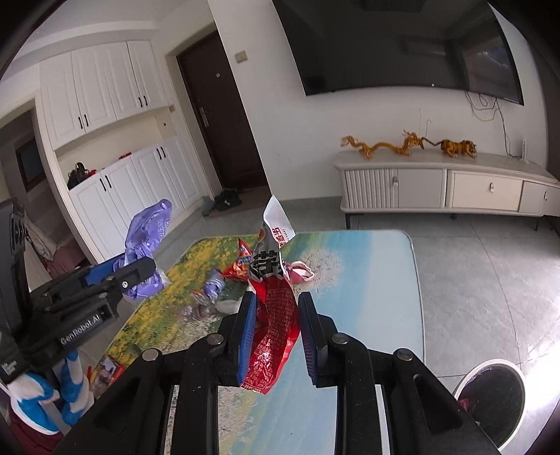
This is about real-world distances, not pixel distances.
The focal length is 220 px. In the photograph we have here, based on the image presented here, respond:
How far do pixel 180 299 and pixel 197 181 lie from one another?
7.533ft

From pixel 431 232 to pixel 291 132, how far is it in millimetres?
1091

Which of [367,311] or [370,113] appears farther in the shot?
[370,113]

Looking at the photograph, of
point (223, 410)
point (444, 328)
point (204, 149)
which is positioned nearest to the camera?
point (223, 410)

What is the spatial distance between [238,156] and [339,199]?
4.530 feet

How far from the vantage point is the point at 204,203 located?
99.73 inches

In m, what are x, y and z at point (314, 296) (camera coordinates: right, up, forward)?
(0.062, -0.086, 0.339)

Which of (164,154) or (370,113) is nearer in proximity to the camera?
(370,113)

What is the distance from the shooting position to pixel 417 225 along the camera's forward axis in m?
1.11

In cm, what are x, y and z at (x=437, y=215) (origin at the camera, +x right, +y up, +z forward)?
(105.6, 18.9, 111.6)

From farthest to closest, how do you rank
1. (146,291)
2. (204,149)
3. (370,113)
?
1. (204,149)
2. (370,113)
3. (146,291)

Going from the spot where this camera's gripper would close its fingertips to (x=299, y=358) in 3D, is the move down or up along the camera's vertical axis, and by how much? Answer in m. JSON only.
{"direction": "down", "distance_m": 0.116}

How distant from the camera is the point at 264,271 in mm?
138

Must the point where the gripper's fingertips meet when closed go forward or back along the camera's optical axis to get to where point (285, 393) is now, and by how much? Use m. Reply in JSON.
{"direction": "forward", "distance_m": 0.091}

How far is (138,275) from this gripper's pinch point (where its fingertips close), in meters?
0.12

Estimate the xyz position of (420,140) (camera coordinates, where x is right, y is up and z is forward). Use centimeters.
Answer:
(81.9, 59.0, 92.3)

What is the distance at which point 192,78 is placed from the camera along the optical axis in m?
1.83

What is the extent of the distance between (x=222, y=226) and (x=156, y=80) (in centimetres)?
193.4

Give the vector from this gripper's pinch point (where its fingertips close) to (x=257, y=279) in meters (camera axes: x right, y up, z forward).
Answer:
(-0.013, 0.014, 0.008)

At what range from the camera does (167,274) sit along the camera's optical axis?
528 mm

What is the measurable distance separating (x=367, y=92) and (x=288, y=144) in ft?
2.15

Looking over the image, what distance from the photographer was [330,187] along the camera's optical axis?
57.50 inches

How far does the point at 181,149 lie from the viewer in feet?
7.04

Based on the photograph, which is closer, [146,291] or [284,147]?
[146,291]

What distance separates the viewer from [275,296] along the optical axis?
0.13 metres

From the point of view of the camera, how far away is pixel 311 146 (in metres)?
1.33

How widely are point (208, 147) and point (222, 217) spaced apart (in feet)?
3.33
